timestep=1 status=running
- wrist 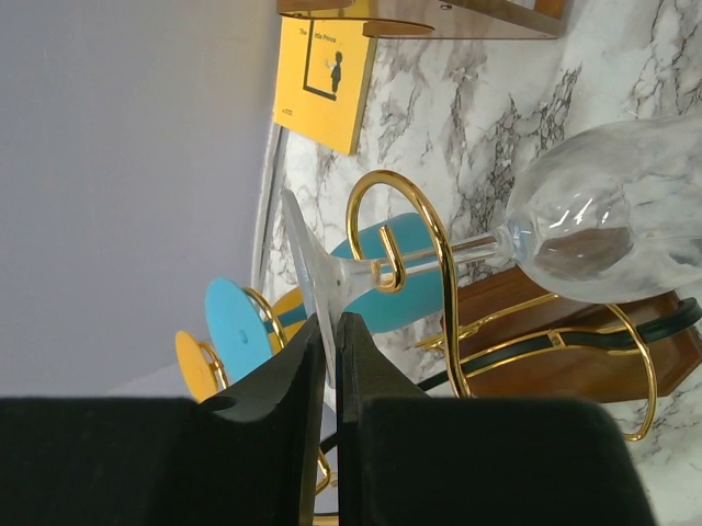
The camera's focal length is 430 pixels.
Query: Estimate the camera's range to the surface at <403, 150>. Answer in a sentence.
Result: I'd estimate 463 mm.
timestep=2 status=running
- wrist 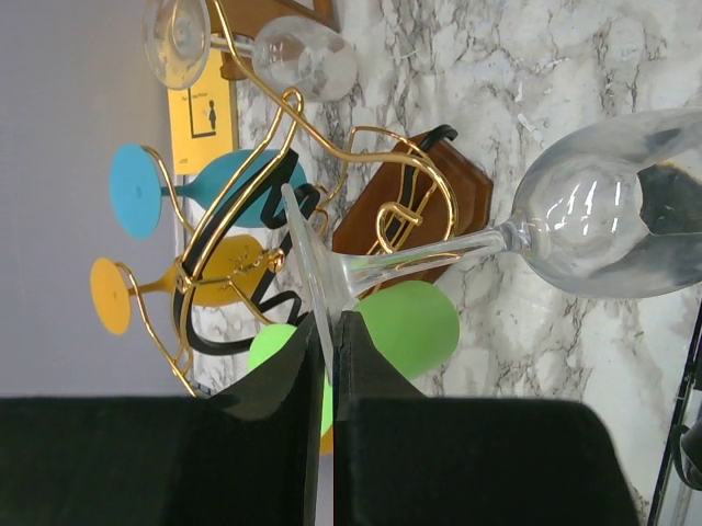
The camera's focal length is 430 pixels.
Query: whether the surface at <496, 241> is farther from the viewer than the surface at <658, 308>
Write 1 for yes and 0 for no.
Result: 0
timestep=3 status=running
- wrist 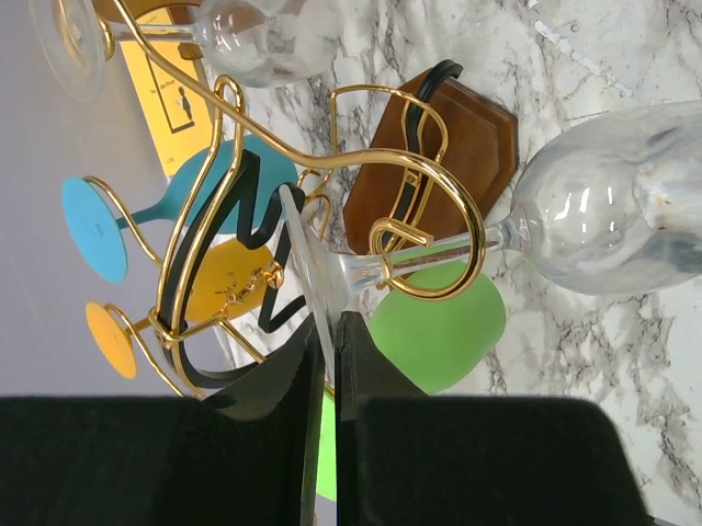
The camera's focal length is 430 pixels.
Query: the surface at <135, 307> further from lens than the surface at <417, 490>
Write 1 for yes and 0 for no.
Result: 1
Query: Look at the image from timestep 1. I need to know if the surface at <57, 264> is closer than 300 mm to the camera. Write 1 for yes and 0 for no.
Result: 0
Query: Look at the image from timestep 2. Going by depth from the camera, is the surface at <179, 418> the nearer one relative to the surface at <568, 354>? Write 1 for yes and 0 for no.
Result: 1
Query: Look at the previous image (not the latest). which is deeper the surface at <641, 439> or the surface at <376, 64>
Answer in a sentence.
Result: The more distant is the surface at <376, 64>.
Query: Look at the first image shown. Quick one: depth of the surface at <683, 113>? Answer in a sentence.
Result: It's about 293 mm away.
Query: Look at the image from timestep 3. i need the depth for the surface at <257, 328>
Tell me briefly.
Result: Looks like 701 mm.
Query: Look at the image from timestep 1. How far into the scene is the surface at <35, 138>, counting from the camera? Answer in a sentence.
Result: I'd say 430 mm.
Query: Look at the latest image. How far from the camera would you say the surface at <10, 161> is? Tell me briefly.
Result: 533 mm, roughly.
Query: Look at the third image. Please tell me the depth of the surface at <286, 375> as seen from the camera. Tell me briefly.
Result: Around 89 mm.
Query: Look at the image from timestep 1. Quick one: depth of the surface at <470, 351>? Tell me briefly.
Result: 446 mm or so.
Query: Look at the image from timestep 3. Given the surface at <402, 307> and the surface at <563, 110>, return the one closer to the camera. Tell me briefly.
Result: Should be the surface at <402, 307>.
